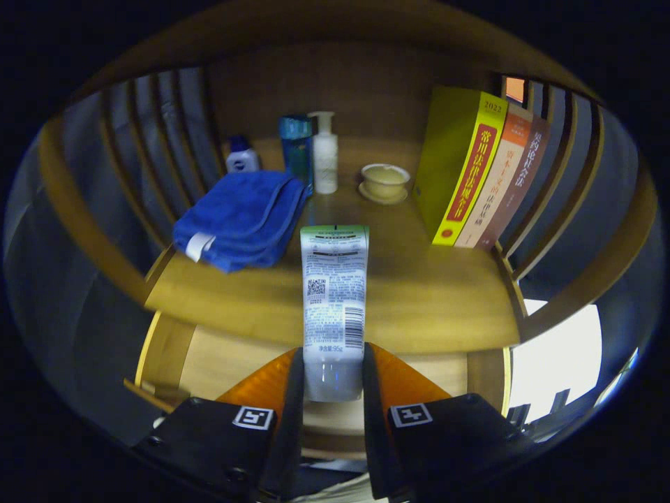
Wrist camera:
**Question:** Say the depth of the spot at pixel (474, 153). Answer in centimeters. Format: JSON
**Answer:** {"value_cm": 22.9}

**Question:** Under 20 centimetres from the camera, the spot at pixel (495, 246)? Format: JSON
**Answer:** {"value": false}

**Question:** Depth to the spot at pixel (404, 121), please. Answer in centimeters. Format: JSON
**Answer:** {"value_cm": 35.6}

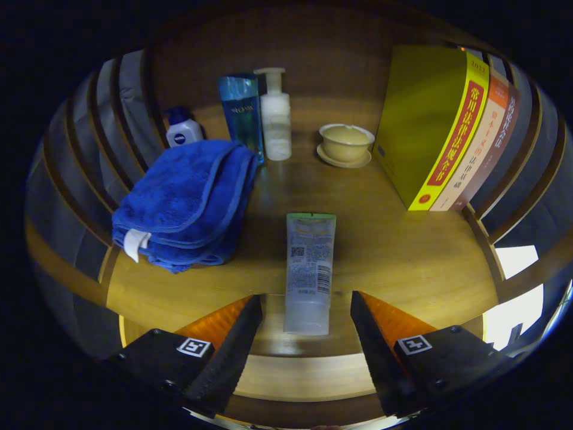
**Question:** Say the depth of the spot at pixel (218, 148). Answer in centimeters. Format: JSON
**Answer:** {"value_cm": 26.0}

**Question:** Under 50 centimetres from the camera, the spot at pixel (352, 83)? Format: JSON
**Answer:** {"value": true}

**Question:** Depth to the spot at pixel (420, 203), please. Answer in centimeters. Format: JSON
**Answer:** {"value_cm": 23.9}

